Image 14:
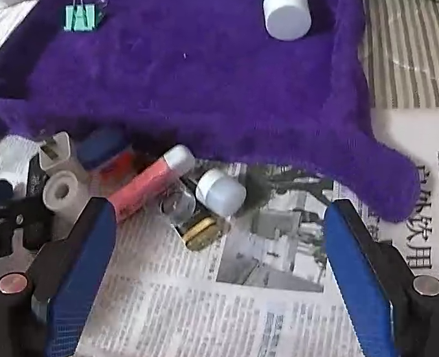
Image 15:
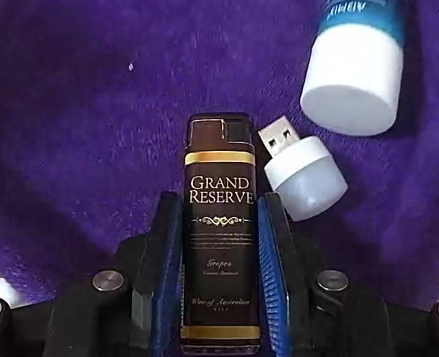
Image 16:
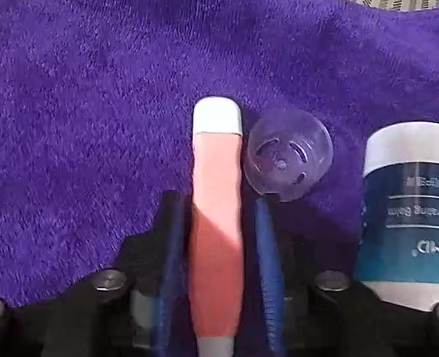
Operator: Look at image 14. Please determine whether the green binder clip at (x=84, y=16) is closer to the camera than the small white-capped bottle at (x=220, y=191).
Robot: No
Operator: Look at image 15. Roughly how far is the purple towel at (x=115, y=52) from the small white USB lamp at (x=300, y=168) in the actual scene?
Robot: About 95 millimeters
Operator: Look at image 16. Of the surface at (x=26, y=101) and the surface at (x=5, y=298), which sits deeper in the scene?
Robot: The surface at (x=26, y=101)
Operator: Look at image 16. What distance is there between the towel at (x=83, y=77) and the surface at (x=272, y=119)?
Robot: About 74 millimeters
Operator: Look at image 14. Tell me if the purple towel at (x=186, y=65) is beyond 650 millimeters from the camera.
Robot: No
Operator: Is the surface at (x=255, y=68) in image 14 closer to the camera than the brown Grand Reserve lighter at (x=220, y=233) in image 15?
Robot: No
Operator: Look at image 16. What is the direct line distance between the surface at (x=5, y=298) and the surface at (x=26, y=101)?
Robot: About 75 millimeters
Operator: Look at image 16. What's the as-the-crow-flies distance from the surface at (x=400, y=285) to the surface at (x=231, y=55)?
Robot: About 97 millimeters
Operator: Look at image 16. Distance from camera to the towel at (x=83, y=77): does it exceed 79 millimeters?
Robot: Yes
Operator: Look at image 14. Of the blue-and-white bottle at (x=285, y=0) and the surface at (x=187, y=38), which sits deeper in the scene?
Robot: The surface at (x=187, y=38)
